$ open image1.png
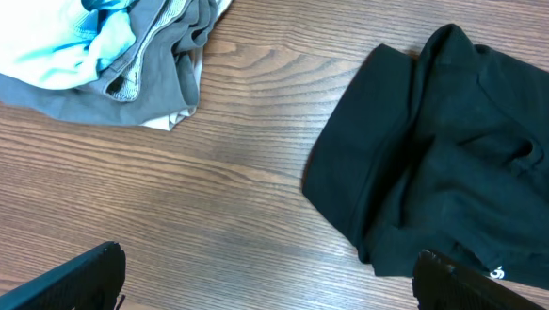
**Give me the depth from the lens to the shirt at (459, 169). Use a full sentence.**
In camera coordinates, the shirt at (459, 169) has a depth of 0.244m.

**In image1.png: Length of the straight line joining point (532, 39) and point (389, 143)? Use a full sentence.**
distance from point (532, 39) to point (389, 143) is roughly 0.174m

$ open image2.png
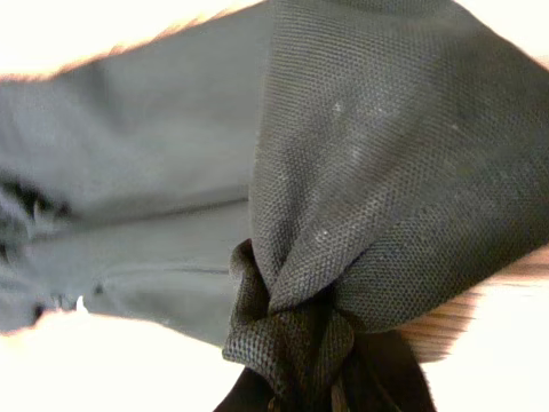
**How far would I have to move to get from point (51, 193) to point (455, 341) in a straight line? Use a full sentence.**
The straight-line distance between point (51, 193) and point (455, 341) is 0.294m.

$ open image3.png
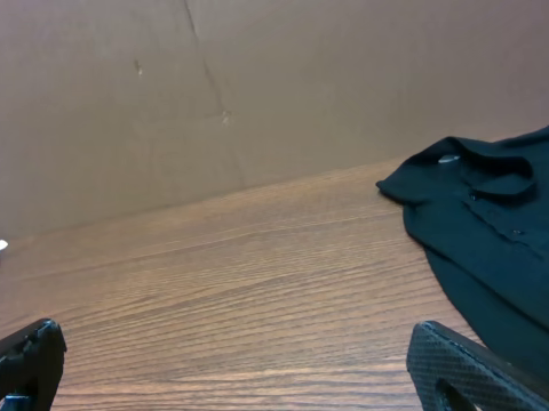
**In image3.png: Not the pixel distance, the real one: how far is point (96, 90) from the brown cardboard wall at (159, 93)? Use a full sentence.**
Point (96, 90) and the brown cardboard wall at (159, 93) sit about 0.101m from each other.

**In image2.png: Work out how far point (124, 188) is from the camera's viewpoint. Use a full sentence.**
The scene depth at point (124, 188) is 0.253m.

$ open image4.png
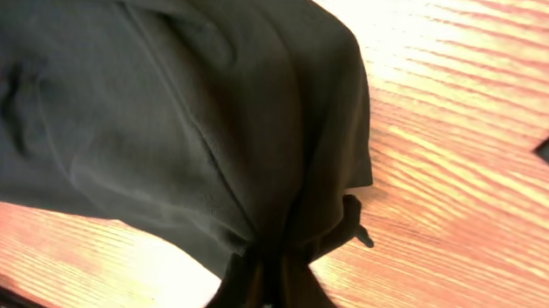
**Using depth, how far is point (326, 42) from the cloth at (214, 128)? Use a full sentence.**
The straight-line distance between point (326, 42) and the cloth at (214, 128) is 0.111m.

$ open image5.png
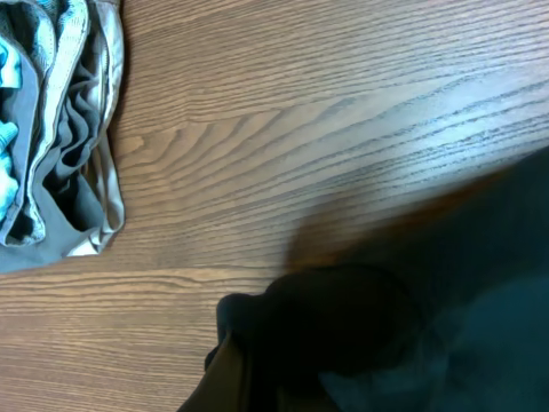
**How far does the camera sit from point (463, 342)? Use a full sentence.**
Along the camera's viewing axis, point (463, 342) is 0.256m out.

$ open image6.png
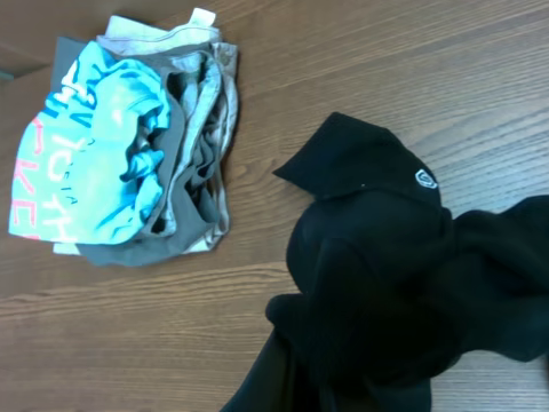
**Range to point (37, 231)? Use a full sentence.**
Looking through the camera, point (37, 231) is about 0.460m away.

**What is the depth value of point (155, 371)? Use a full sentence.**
The depth of point (155, 371) is 0.477m.

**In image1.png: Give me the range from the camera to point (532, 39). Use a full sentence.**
Relative to the camera, point (532, 39) sits at a depth of 0.297m.

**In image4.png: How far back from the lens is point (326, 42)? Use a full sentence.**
The photo places point (326, 42) at a depth of 0.214m.

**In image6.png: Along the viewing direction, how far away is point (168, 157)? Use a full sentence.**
The photo places point (168, 157) at a depth of 0.427m.

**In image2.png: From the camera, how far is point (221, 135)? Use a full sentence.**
Seen from the camera, point (221, 135) lies at a depth of 0.201m.

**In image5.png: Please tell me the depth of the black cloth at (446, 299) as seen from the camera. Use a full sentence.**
From the lens, the black cloth at (446, 299) is about 0.256m away.

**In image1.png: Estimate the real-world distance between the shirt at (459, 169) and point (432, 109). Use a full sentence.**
Measured in 3D, the distance from the shirt at (459, 169) to point (432, 109) is 0.063m.

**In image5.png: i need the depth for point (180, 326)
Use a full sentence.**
Point (180, 326) lies at roughly 0.332m from the camera.

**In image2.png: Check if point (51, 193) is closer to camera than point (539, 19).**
No.

